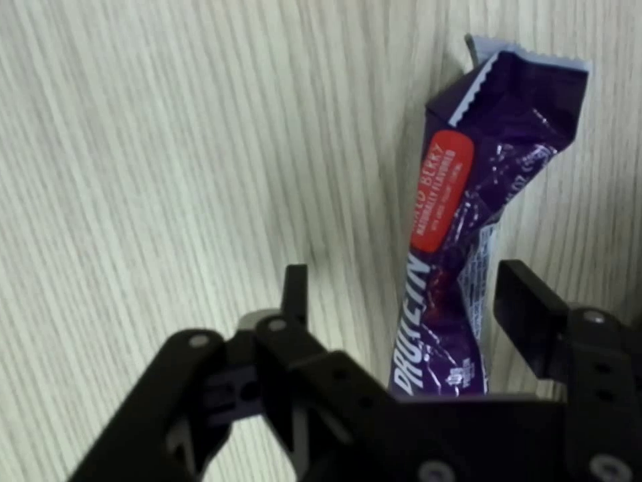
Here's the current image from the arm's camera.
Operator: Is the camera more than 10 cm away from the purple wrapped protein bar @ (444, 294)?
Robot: yes
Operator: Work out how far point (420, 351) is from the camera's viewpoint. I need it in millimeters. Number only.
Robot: 160
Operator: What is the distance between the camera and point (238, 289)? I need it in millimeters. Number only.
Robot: 185
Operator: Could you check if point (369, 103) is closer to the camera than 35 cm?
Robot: yes
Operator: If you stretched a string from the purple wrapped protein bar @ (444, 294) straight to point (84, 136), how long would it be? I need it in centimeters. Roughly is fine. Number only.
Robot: 13
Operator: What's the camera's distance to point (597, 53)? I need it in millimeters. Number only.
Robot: 157
